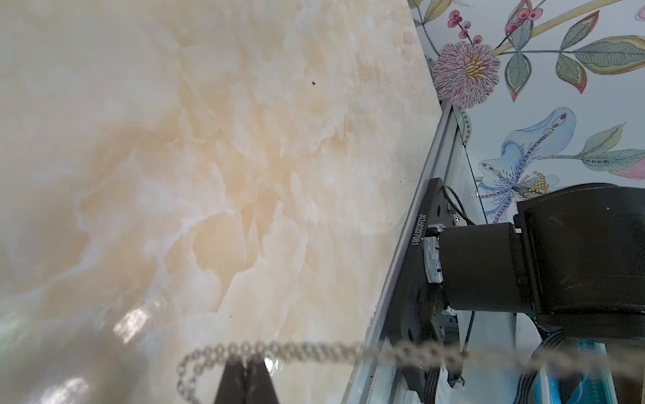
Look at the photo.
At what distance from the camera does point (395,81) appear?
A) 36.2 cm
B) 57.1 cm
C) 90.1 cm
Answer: A
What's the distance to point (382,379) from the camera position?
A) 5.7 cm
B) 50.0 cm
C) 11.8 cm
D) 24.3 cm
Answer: D
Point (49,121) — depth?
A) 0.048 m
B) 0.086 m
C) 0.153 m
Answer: B
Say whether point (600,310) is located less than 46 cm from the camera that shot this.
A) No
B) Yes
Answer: B
